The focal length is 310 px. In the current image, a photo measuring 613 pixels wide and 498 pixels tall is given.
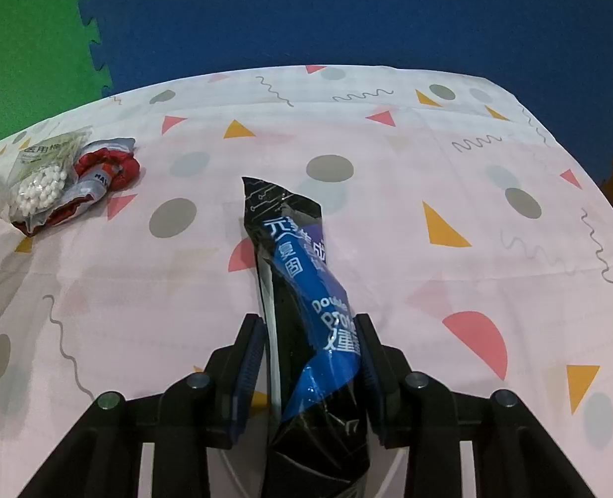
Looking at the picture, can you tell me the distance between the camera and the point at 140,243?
157mm

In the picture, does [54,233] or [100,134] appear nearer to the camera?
[54,233]

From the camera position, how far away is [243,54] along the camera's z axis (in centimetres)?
30.8

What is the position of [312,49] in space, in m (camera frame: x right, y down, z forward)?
(0.008, -0.237, 0.307)

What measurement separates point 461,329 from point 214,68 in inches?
14.69

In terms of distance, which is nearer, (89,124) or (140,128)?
(140,128)

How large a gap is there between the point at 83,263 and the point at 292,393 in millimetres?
149

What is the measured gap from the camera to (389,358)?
88 mm

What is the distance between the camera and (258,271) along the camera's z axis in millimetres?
142

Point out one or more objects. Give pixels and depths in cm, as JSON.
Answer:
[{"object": "pink patterned tablecloth", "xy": [459, 196], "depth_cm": 17.7}]

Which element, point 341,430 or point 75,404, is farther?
point 75,404

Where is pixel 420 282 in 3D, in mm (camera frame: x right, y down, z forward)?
(54, 16, 139)

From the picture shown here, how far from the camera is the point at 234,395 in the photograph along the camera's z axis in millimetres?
73

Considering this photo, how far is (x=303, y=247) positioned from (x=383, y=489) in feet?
0.331

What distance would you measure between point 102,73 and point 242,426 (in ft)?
1.489

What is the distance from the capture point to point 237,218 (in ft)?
0.549

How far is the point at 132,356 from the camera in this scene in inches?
4.59

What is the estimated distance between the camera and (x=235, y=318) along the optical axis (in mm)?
130
